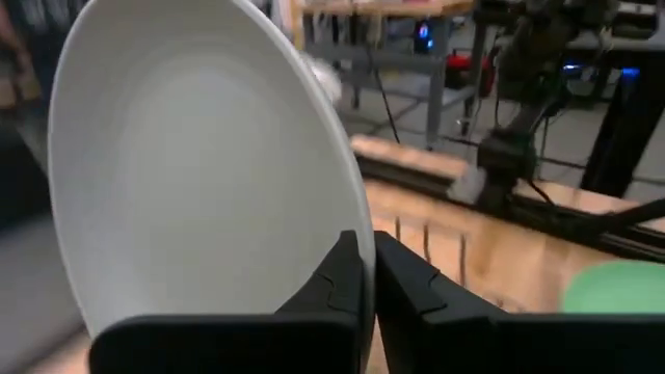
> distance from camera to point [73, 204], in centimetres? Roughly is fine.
16
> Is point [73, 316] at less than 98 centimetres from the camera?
Yes.
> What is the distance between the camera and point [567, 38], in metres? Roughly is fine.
0.39
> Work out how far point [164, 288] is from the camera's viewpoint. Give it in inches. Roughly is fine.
6
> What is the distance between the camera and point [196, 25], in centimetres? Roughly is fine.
13
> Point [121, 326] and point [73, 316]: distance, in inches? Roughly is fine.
22
